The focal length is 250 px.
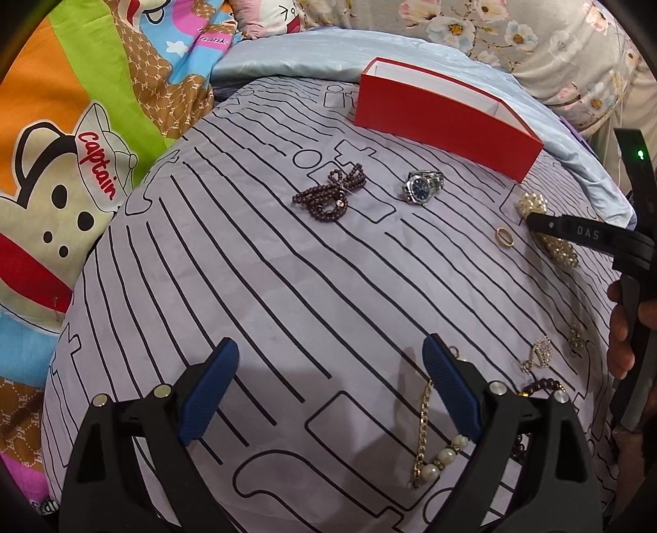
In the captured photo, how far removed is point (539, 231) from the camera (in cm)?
17.9

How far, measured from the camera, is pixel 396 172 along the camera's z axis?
0.704 ft

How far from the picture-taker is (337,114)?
0.274 meters

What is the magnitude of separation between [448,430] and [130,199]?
301 millimetres

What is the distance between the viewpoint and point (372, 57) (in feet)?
1.378

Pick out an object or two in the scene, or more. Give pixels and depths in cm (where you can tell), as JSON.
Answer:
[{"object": "dark bead bracelet", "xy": [333, 192]}, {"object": "gold ring", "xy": [504, 237]}, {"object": "silver watch", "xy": [423, 186], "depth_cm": 19.6}, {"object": "brown bead bracelet", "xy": [542, 385]}]

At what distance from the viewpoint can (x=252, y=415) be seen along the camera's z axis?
4.18 inches

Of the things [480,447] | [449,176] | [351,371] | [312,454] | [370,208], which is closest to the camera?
[480,447]

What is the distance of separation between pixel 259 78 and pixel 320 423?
1.735ft

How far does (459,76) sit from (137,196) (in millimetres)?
741

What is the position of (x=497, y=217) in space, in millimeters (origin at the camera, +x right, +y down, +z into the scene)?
(160, -46, 197)

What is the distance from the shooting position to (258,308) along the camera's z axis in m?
0.138

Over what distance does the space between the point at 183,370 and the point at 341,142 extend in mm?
236

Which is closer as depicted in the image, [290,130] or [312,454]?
[312,454]

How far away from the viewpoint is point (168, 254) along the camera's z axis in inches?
5.88

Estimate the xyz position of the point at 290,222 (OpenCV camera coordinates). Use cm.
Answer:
(-2.6, -3.1, 17.2)

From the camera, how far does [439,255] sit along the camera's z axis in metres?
0.167

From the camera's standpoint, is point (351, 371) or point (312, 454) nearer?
point (312, 454)
